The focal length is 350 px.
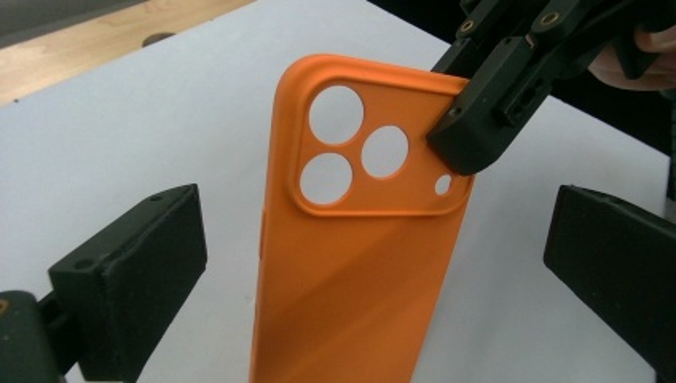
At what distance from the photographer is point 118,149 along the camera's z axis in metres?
0.266

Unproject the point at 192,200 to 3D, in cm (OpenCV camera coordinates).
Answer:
(-3.5, 0.2, 8.4)

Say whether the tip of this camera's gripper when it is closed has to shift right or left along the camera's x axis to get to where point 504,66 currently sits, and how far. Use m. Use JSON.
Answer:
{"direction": "right", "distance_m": 0.039}

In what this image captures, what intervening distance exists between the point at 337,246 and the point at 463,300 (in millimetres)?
167

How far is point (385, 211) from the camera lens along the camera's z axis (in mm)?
112

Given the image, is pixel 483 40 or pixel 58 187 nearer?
pixel 483 40

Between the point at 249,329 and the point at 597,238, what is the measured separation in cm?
18.6

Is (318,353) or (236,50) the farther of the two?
(236,50)

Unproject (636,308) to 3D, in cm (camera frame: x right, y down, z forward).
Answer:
(6.2, 2.4, 7.2)

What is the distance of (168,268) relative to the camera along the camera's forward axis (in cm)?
7.5

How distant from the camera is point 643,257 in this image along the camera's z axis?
0.070 m

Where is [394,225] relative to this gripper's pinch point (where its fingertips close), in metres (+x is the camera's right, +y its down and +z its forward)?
(0.009, 0.010, 0.005)

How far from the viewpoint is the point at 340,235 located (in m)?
0.111

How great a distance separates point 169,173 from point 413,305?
210mm

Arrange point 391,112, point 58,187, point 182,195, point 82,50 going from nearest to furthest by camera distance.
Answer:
point 182,195 < point 391,112 < point 58,187 < point 82,50

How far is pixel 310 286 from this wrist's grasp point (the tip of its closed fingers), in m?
0.036

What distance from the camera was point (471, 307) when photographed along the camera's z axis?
0.241 metres

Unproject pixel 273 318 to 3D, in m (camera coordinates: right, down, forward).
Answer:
(-0.022, 0.043, 0.117)

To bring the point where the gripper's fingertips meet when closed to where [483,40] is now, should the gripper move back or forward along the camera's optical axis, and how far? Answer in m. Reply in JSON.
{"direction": "forward", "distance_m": 0.024}

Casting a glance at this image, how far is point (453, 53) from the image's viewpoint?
0.126 metres

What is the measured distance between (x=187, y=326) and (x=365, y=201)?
0.508ft

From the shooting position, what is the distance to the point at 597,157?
35.8cm

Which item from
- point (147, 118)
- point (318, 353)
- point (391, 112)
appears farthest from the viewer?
point (147, 118)

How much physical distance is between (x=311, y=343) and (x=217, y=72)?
0.958 ft

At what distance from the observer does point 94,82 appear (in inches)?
11.89

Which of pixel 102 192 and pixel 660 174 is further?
pixel 660 174

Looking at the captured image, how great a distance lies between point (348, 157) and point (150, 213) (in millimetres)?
55
